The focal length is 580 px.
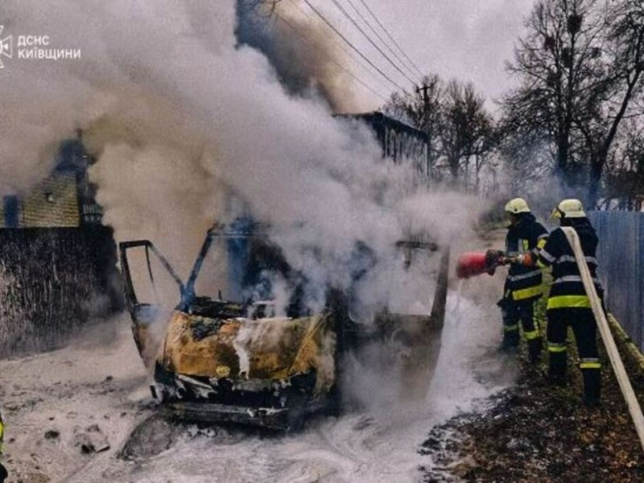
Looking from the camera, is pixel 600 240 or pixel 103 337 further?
pixel 600 240

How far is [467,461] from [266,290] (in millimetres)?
2523

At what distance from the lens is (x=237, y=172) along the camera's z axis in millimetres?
6527

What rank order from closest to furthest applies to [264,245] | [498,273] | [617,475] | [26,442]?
1. [617,475]
2. [26,442]
3. [264,245]
4. [498,273]

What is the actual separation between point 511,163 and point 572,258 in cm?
2072

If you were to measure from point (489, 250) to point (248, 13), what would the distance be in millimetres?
7671

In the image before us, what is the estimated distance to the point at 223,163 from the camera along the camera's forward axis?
659cm

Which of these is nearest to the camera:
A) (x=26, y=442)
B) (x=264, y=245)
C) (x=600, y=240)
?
(x=26, y=442)

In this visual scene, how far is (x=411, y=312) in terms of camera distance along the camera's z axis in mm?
5844

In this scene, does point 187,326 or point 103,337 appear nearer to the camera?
point 187,326

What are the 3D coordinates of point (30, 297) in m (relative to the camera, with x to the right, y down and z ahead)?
(-4.32, 0.83, 8.62)

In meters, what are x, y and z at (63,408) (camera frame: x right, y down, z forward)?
(-2.63, 1.71, 5.93)

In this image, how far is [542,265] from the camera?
6254 mm

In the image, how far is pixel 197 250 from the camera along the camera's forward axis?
31.3ft

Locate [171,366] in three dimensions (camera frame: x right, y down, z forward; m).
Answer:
(-1.34, 1.11, 5.14)

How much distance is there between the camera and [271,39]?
13570 mm

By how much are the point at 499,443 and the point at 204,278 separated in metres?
3.45

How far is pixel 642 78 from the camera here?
22.3 metres

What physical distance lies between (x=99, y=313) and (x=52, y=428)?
4886 millimetres

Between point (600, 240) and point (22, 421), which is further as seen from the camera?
point (600, 240)

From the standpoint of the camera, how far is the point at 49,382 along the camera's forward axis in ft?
22.9

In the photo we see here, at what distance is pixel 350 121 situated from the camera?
8.55 meters

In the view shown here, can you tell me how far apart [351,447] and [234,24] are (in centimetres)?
531
